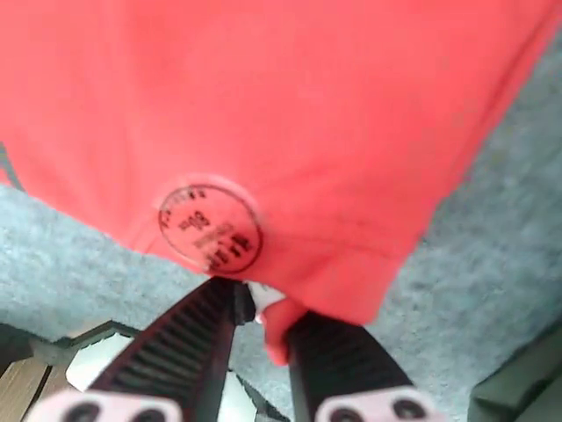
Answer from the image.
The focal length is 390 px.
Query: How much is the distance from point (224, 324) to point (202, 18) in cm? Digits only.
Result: 7.3
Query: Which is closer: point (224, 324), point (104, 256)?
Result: point (224, 324)
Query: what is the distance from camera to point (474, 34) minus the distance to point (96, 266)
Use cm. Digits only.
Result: -9.2
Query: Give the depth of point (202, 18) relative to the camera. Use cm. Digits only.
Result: 8.3
